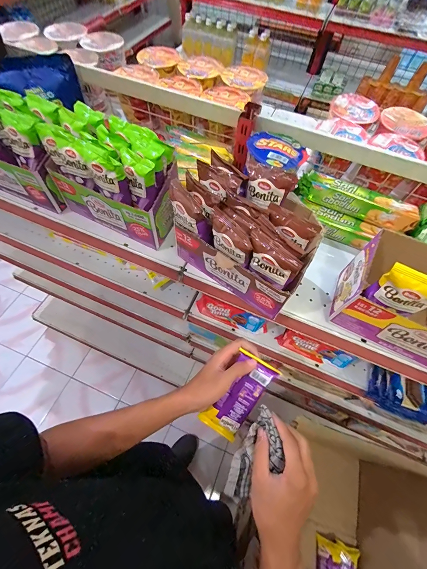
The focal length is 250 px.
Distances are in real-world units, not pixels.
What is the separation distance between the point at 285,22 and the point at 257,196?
5.405 ft

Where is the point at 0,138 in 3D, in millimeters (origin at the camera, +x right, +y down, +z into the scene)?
(-360, -246, 427)

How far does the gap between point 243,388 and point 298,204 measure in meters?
0.295

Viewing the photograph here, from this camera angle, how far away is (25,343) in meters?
1.406

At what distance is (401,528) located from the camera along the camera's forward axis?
0.652 meters

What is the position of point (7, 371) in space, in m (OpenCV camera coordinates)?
(-1.087, 0.462, 1.337)

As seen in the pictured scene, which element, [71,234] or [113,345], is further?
[113,345]

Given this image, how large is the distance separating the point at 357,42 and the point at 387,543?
2119 mm

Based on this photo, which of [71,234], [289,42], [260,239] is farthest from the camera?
[289,42]

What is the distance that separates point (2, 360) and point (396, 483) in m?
1.764

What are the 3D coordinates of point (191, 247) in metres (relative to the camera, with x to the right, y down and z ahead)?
(-0.035, -0.061, 0.416)

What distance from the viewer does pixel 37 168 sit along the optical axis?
43.1 cm

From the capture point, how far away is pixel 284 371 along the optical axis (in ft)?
2.474

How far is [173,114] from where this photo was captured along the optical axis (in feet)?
1.827

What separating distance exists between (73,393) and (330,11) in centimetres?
228.6

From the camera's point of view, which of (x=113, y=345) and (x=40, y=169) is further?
(x=113, y=345)

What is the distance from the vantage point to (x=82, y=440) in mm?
366

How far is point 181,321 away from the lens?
877 mm

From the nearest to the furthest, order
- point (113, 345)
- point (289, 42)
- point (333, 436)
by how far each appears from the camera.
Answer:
point (333, 436)
point (113, 345)
point (289, 42)

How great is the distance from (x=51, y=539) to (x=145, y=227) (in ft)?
1.249

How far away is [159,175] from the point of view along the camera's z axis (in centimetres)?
40.3

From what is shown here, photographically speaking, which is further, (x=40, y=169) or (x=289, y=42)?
(x=289, y=42)

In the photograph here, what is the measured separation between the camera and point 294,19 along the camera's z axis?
134.5cm
